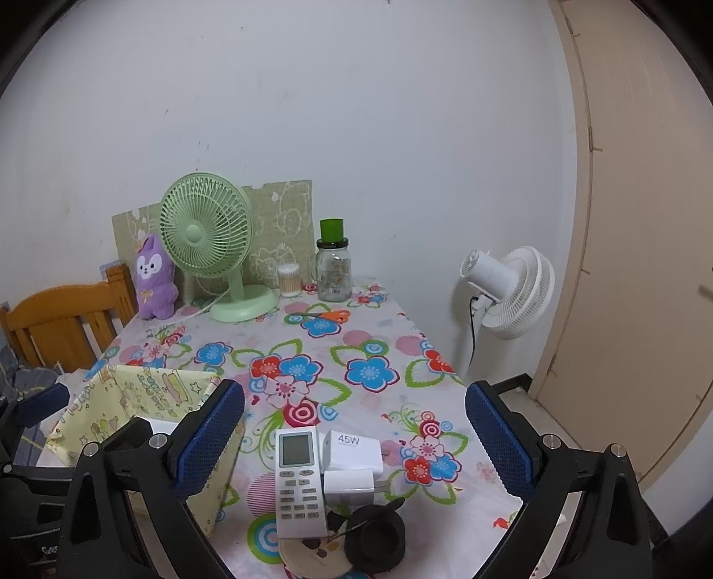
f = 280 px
### please estimate depth for the table @ (356, 347)
471mm

### Figure out whether the black cap @ (375, 539) or the remote @ (298, 479) is nearer the camera.
the black cap

### Is it point (271, 477) or point (349, 272) that's closer to the camera?
point (271, 477)

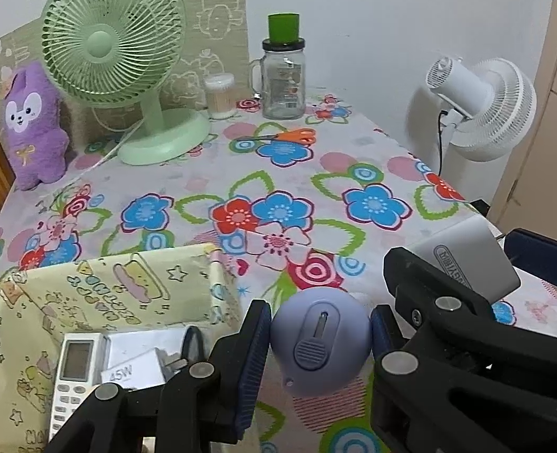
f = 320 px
### please estimate depth for the cotton-swab tub @ (221, 97)
551mm

### Figure out whether the white floor fan @ (488, 106) or point (411, 227) is nearer the camera.
point (411, 227)

### Is it point (335, 439) or the green desk fan @ (115, 53) that's closer to the camera?
point (335, 439)

